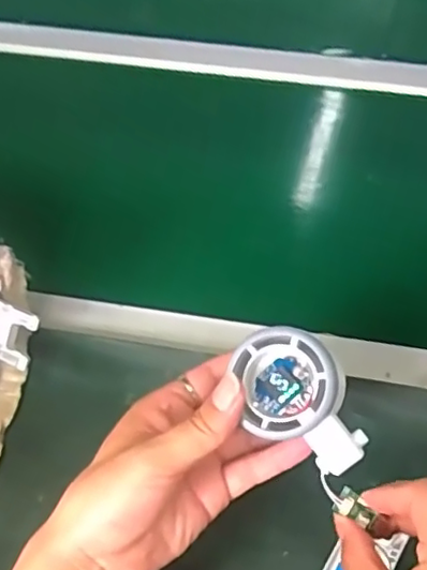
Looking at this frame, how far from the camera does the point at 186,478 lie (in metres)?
0.357

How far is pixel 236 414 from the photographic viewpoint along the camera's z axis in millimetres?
316

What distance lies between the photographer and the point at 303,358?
1.084 ft

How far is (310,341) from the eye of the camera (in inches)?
12.81

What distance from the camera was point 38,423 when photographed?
47.4 centimetres

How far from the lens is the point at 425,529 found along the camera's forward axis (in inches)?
11.31

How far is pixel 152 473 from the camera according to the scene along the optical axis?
310mm
